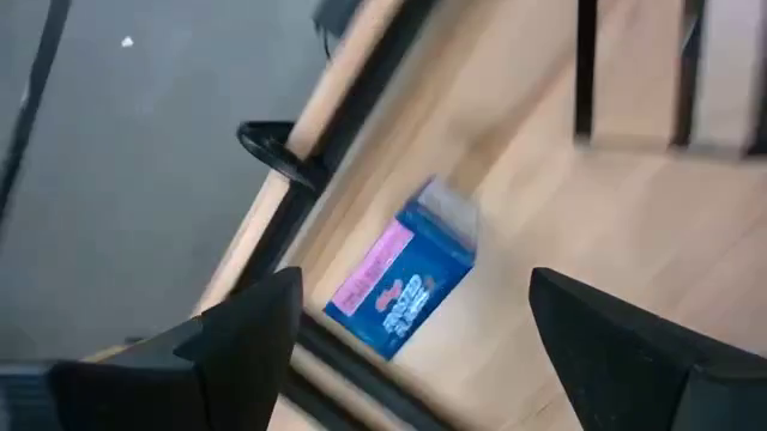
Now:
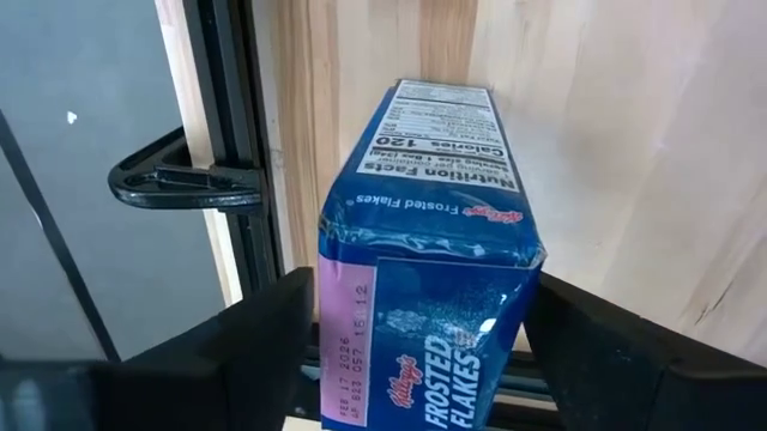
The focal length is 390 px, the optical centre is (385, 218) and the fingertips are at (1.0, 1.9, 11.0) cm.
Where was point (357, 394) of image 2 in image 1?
[361, 293]
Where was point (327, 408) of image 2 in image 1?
[340, 295]
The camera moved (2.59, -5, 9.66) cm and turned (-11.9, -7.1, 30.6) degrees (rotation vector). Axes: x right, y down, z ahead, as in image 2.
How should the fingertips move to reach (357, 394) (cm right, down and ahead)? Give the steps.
In image 1: (361, 293)
Lens distortion: small
Without the rotation = (361, 293) rotated by (11.9, 7.1, -30.6) degrees = (427, 204)
Disparity in y = 204 − 394 = -190 px
Pixels from centre = 204 − 218 = -14 px
Depth = (focal length × move down − pixels from centre × move ahead) ÷ disparity = (390 × (-5) − (-14) × 9.66) ÷ (-190) = (-1950 − (-135.24)) ÷ (-190) = -1814.76 ÷ (-190) = 9.6 cm
Right of the camera = (x − centre x) × depth ÷ focal length = (357 − 385) × 9.6 ÷ 390 = -0.7 cm
Down from the camera = (y − centre y) × depth ÷ focal length = (394 − 218) × 9.6 ÷ 390 = 4.3 cm
From the fingertips = (right, down, depth) − fingertips = (-0.7, 4.3, 9.6) − (1.0, 1.9, 11.0) = (-1.7, 2.4, -1.4) cm
Between the fingers? no
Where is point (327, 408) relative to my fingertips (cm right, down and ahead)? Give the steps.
In image 1: (340, 295)
Lens distortion: small
Without the rotation = (340, 295) rotated by (11.9, 7.1, -30.6) degrees = (410, 216)
Disparity in y = 216 − 408 = -192 px
Pixels from centre = 216 − 218 = -2 px
Depth = (focal length × move down − pixels from centre × move ahead) ÷ disparity = (390 × (-5) − (-2) × 9.66) ÷ (-192) = (-1950 − (-19.32)) ÷ (-192) = -1930.68 ÷ (-192) = 10.1 cm
Right of the camera = (x − centre x) × depth ÷ focal length = (327 − 385) × 10.1 ÷ 390 = -1.5 cm
Down from the camera = (y − centre y) × depth ÷ focal length = (408 − 218) × 10.1 ÷ 390 = 4.9 cm
From the fingertips = (right, down, depth) − fingertips = (-1.5, 4.9, 10.1) − (1.0, 1.9, 11.0) = (-2.5, 3.0, -0.9) cm
Between the fingers? no
